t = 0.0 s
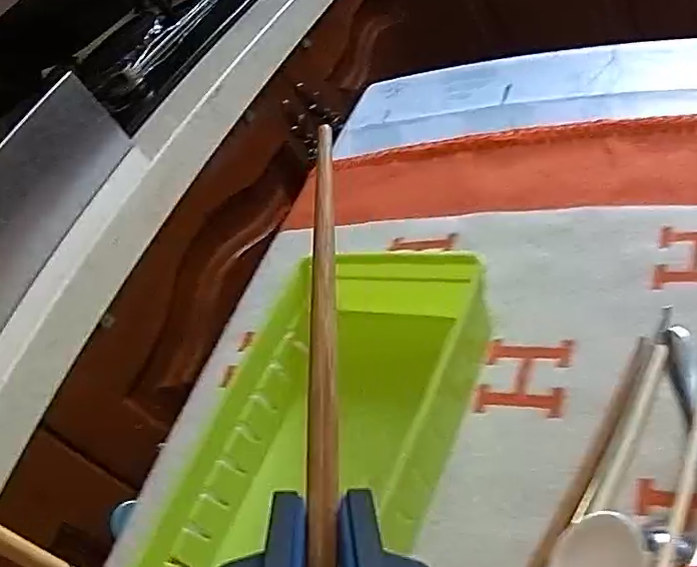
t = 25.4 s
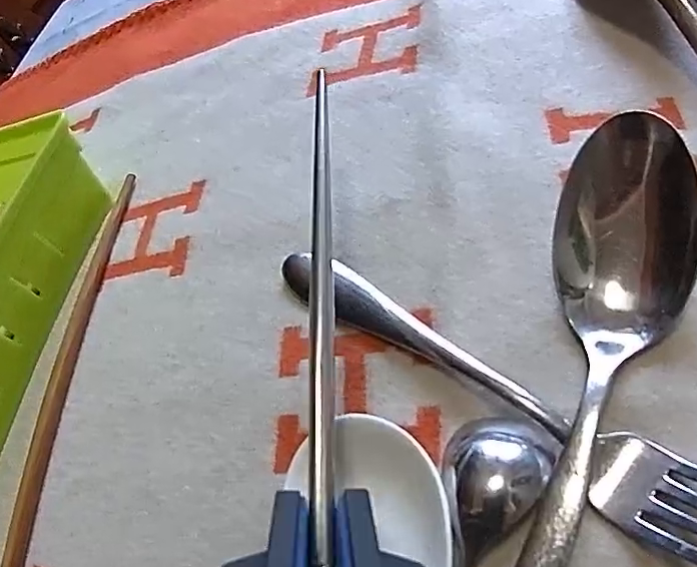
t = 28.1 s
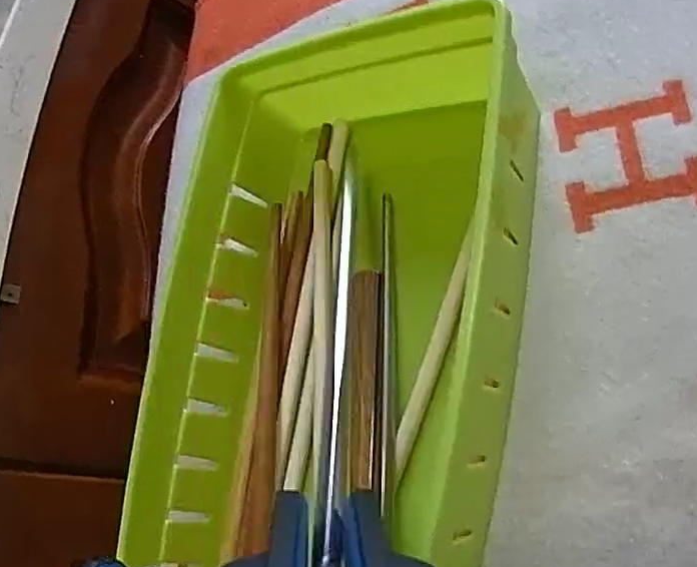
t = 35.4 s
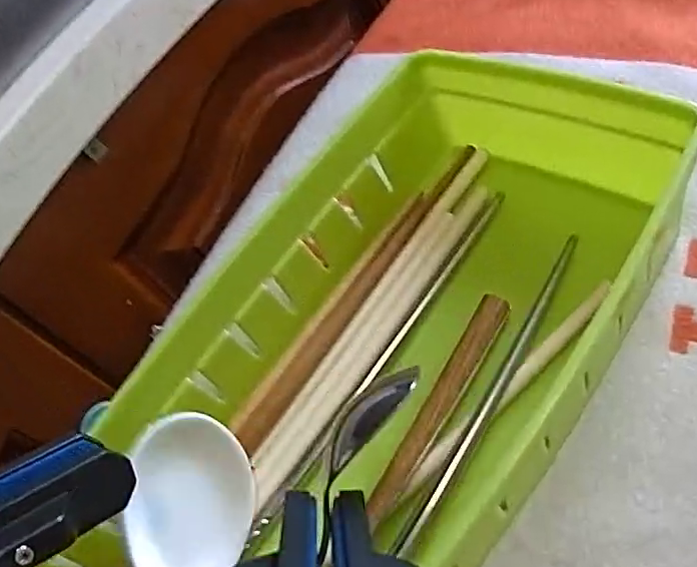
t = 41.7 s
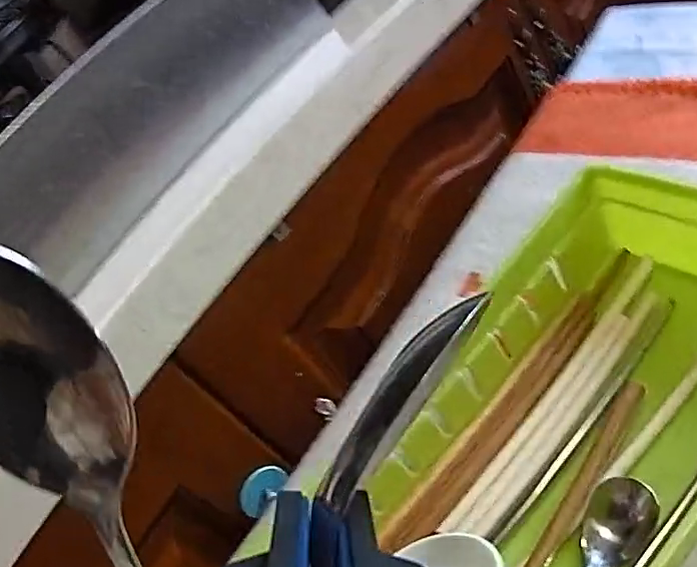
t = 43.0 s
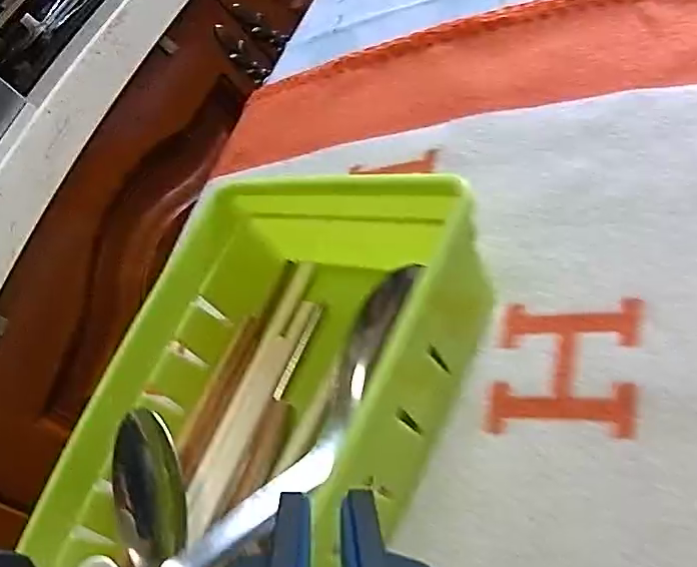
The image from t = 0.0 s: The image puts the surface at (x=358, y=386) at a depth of 0.33 m.
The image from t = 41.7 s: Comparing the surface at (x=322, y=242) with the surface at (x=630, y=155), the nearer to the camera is the surface at (x=630, y=155).
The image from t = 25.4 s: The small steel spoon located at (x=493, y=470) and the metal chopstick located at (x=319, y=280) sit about 0.06 m from each other.
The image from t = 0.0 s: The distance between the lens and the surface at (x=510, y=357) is 0.31 m.
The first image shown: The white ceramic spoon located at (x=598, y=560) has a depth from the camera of 0.20 m.
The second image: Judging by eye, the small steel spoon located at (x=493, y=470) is 0.13 m from the camera.
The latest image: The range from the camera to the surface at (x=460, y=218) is 0.17 m.
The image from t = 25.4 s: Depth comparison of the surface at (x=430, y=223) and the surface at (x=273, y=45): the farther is the surface at (x=273, y=45).
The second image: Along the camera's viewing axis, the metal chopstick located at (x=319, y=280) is 0.16 m out.
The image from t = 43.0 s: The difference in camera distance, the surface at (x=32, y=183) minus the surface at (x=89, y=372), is -0.05 m.
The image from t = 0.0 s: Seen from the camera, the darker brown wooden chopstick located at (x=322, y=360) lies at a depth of 0.14 m.
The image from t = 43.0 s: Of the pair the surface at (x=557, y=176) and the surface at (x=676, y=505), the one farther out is the surface at (x=557, y=176).
